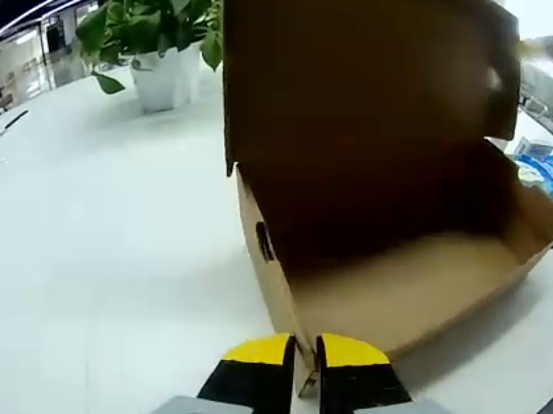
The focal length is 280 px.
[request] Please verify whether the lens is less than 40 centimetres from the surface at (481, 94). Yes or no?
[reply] yes
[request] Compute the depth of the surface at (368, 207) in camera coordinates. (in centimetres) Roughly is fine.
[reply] 25 centimetres
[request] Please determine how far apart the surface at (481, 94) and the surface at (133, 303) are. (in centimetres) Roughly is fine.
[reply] 39 centimetres
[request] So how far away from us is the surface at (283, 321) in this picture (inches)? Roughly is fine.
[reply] 6 inches
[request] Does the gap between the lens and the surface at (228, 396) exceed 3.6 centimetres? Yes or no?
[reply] yes
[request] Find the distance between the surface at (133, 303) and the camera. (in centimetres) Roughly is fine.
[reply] 21 centimetres
